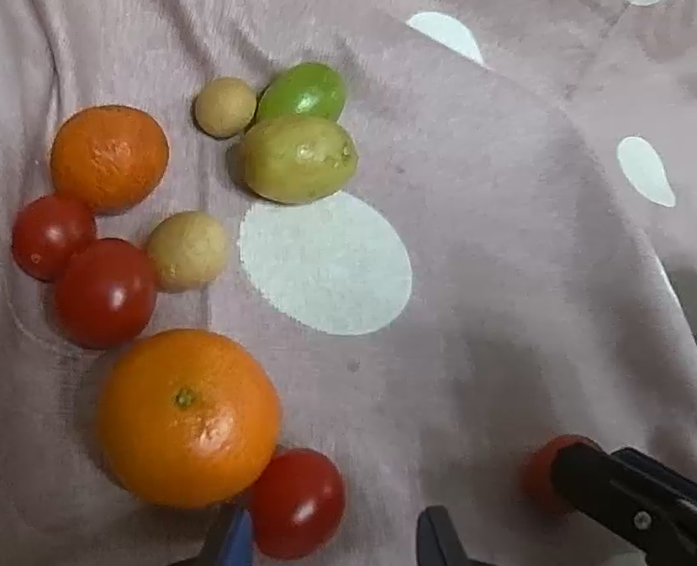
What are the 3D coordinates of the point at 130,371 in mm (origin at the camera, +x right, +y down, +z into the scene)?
(-46, 17, 101)

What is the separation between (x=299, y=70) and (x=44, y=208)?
4.38 inches

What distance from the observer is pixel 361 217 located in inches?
7.67

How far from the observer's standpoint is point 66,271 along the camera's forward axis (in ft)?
0.42

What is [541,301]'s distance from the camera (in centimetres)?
19.4

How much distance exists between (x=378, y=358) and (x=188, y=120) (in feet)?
0.41

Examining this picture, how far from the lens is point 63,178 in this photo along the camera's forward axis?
146 millimetres

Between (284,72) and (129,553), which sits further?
(284,72)

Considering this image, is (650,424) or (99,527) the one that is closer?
(99,527)

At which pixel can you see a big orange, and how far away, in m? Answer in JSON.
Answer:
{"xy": [187, 418], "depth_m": 0.098}

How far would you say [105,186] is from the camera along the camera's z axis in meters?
0.15

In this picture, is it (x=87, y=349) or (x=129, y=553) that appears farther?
(x=87, y=349)

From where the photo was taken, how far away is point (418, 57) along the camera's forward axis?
0.23 metres

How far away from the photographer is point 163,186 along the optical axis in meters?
0.18

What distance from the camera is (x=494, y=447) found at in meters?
0.15

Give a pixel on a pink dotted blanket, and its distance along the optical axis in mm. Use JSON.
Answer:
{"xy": [508, 194], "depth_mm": 226}

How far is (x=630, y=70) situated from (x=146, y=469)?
0.40 meters

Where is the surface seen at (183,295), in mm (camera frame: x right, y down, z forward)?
(-51, 3, 154)

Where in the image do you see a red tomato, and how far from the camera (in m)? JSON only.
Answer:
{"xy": [297, 503], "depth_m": 0.109}

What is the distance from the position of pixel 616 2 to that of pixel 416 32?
18.1 centimetres
